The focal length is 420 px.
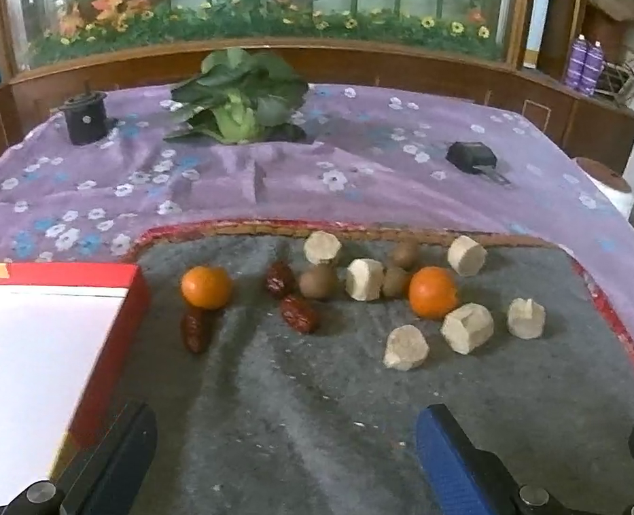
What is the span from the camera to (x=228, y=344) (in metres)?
0.241

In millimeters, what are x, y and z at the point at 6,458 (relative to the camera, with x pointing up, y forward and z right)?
(-103, 159, -166)

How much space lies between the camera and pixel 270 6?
1200 millimetres

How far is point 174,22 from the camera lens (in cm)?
116.4

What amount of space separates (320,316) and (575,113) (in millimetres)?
1472

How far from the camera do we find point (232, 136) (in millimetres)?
463

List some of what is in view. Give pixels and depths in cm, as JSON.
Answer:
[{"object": "red shallow box", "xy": [101, 352], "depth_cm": 19.0}, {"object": "grey mat", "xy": [291, 440], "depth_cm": 19.7}, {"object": "leafy green vegetable", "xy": [234, 98], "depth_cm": 44.5}]

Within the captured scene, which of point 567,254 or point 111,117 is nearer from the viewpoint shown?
point 567,254

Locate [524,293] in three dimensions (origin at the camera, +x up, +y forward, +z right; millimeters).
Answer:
(-25, 302, 164)

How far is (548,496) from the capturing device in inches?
2.61

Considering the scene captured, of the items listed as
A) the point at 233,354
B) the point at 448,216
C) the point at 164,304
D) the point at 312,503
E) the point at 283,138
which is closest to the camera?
the point at 312,503

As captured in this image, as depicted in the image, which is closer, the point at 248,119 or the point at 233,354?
the point at 233,354

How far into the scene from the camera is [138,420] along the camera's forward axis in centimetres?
9.3

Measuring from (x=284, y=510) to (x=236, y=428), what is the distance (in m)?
0.051

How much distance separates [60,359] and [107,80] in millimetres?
1272

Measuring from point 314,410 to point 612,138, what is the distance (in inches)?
66.58

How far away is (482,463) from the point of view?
0.265 feet

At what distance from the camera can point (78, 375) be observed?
0.690ft
